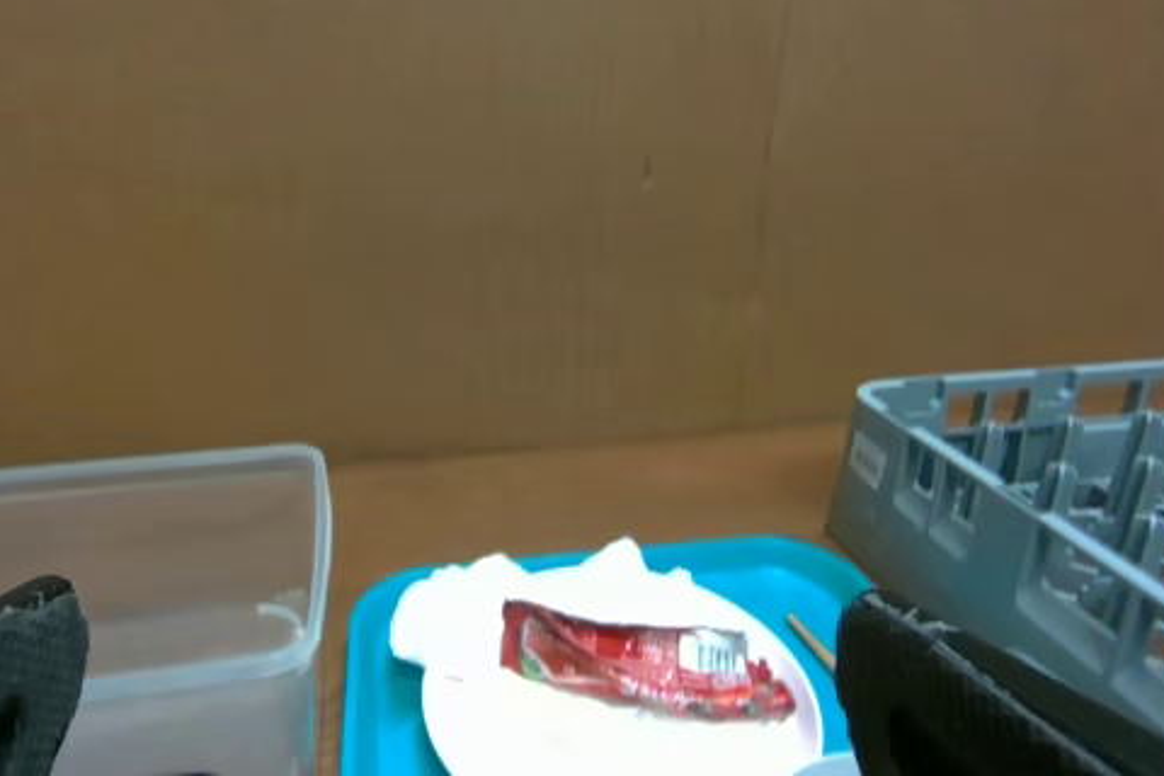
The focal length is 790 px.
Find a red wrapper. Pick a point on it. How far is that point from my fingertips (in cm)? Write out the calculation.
Where the fingertips would meet: pixel (458, 620), depth ≈ 9.5 cm
Red wrapper: pixel (675, 670), depth ≈ 37.0 cm
Ahead = object depth − fingertip depth = 37.0 − 9.5 = 27.5 cm
Right of the fingertips ≈ 9.9 cm
Down from the fingertips ≈ 12.1 cm
Distance = √(ahead² + right² + down²) = √(27.5² + 9.9² + 12.1²) = 31.6 cm
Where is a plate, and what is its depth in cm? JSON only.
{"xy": [508, 728], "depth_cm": 37.1}
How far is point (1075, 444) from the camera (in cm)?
53.8
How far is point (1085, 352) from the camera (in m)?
0.703
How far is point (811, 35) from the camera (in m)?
0.581
